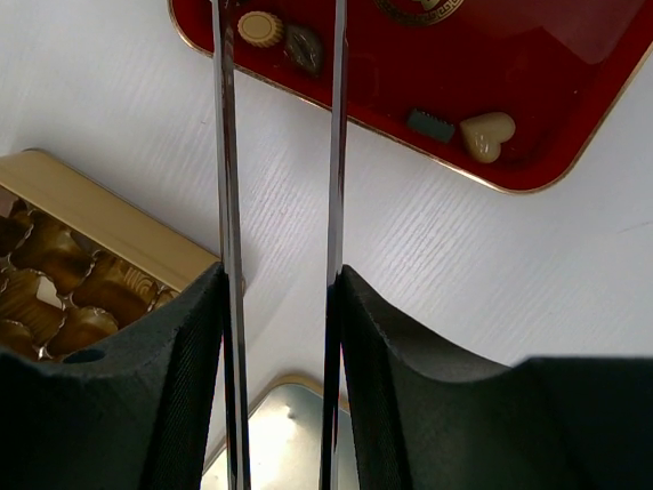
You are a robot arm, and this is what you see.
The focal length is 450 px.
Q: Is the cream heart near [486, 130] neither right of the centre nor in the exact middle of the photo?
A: no
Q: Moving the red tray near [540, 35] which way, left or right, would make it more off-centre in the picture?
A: right
